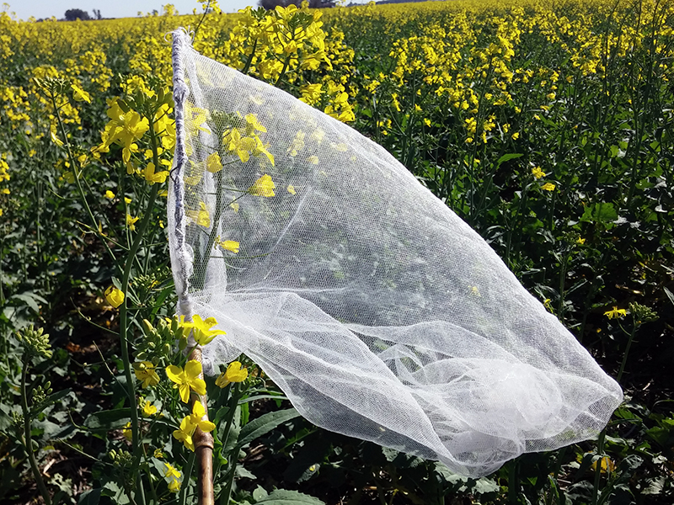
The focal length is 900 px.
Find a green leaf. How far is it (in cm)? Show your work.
Position in the image: (264, 425)
Endpoints: (237, 442), (294, 409)
Size in the image = √((294 - 237)² + (442 - 409)²) = 66 px
True size ≈ 5.5 cm
Distance = focal length · true size / size in the image = 900 · 5.5 / 66 = 75.0 cm
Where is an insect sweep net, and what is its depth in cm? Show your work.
Position in the image: (361, 283)
Endpoints: (175, 114), (566, 444)
Size in the image = √((566 - 175)² + (444 - 114)²) = 512 px
True size ≈ 36.2 cm
Distance = focal length · true size / size in the image = 900 · 36.2 / 512 = 63.6 cm
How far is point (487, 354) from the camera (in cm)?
63.6
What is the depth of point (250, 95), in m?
0.642
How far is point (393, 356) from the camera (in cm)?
64.6
